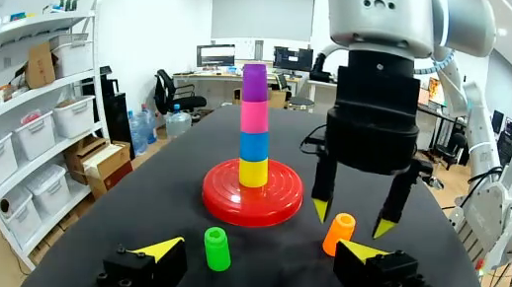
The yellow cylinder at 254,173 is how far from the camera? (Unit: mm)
Looks like 321 mm.
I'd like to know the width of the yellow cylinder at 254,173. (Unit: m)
roughly 0.044 m
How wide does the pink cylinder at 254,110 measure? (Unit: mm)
Somewhere near 37 mm.
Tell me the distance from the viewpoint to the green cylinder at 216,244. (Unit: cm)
The camera is 20.1 cm from the green cylinder at 216,244.
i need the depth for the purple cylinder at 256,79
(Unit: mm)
Looks like 265 mm.
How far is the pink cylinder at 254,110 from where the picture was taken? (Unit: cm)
Looks like 28.3 cm.
